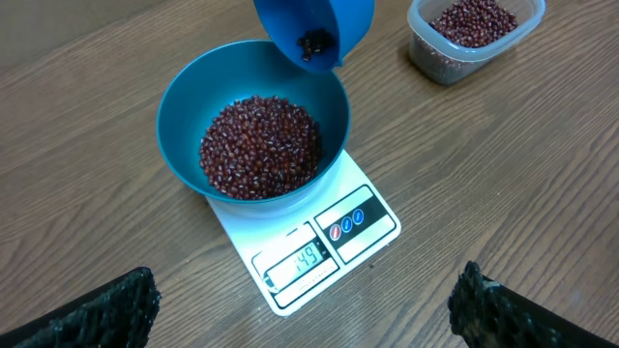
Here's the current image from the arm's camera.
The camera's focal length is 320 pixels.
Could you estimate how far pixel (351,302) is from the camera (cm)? Pixel (351,302) sits about 30.4 centimeters away.
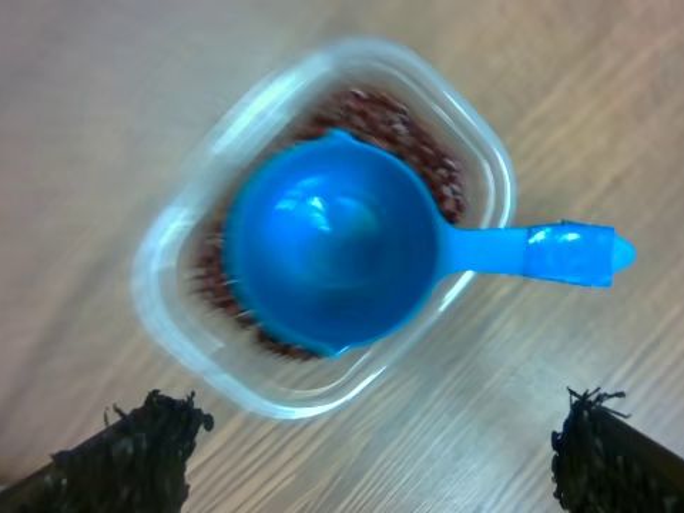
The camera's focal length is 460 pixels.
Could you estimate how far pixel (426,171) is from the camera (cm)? Pixel (426,171) sits about 22.7 centimeters away.
